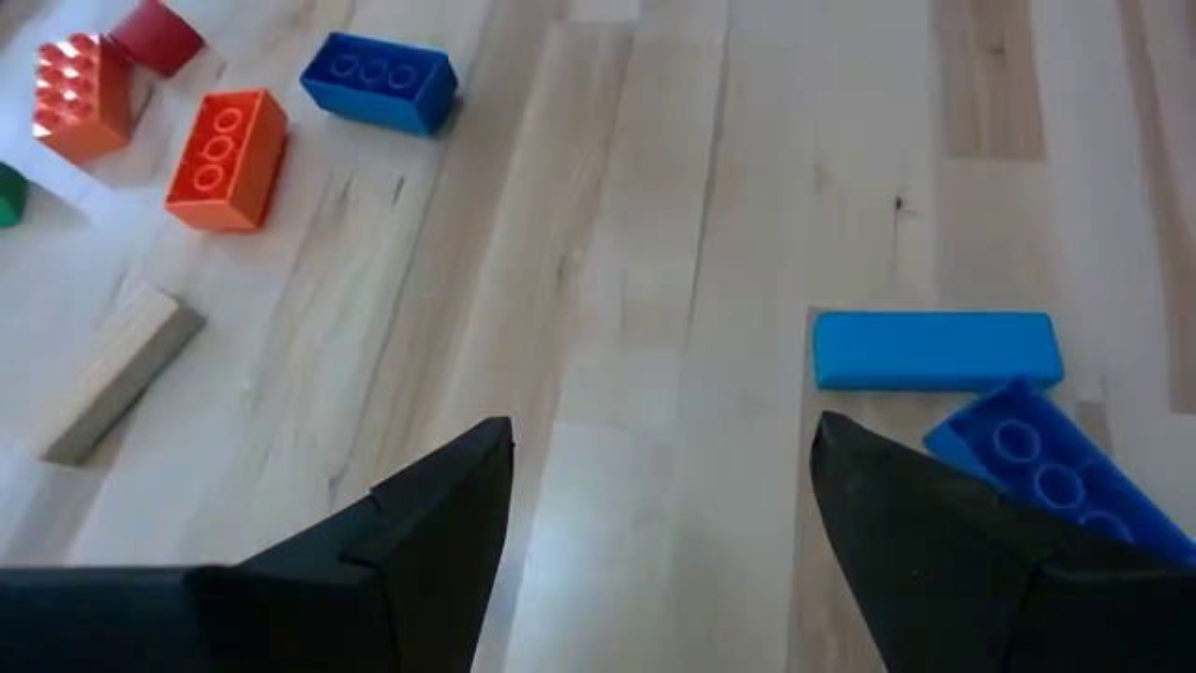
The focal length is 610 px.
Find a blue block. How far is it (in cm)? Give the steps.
Pixel: (380, 83)
Endpoints: (309, 66), (453, 98)
Apparent size = √((453 − 309)² + (98 − 66)²) = 148 px
Real size ≈ 7.0 cm
Distance = focal length × real size / apparent size = 610 × 7.0 / 148 = 28.9 cm
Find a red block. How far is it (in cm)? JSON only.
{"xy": [156, 38], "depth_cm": 31.6}
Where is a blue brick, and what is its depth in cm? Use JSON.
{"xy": [1011, 440], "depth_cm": 18.2}
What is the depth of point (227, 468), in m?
0.232
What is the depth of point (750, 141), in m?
0.262
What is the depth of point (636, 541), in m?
0.203
